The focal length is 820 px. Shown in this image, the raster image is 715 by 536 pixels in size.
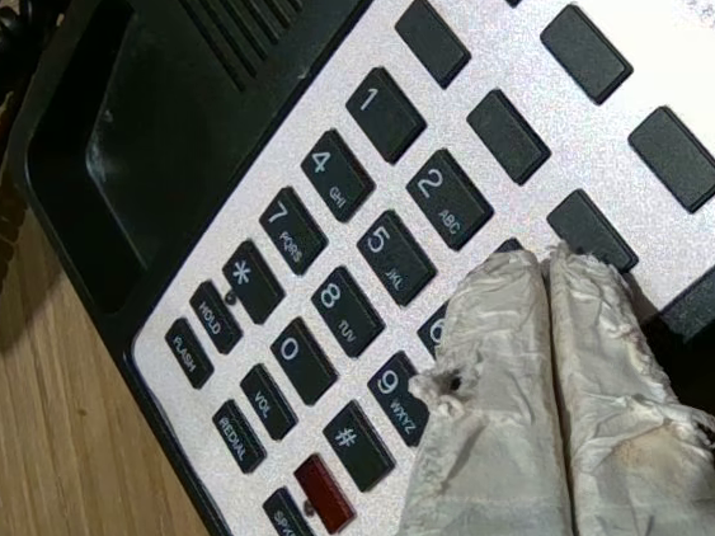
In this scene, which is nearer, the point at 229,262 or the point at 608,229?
the point at 608,229

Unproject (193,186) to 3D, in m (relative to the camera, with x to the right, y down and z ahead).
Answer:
(-0.035, -0.017, 0.186)

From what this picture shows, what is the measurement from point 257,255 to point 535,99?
66mm

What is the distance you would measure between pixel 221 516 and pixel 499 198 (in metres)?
0.10

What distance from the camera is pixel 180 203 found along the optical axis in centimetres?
19.4

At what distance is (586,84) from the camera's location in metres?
0.12

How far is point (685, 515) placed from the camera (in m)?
0.07

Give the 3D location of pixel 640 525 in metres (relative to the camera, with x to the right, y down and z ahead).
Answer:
(0.027, 0.025, 0.075)

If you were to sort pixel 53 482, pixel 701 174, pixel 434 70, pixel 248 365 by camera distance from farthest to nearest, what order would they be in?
1. pixel 53 482
2. pixel 248 365
3. pixel 434 70
4. pixel 701 174

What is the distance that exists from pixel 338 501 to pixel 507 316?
70 mm

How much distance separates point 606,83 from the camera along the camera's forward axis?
0.12 m

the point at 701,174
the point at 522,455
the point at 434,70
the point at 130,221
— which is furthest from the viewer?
the point at 130,221

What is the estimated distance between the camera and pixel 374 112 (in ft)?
0.49

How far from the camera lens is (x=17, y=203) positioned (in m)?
0.28

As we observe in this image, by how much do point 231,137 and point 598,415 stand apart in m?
0.11

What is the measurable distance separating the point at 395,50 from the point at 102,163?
104 mm

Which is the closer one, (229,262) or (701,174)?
(701,174)

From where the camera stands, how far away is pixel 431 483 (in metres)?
0.08

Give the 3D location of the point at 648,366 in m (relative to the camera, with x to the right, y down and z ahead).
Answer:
(0.034, 0.011, 0.092)

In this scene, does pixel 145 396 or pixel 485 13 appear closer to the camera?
pixel 485 13

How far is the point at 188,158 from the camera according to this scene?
18.9 centimetres

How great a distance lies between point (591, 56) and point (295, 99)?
0.06 metres

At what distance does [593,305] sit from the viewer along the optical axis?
0.336ft
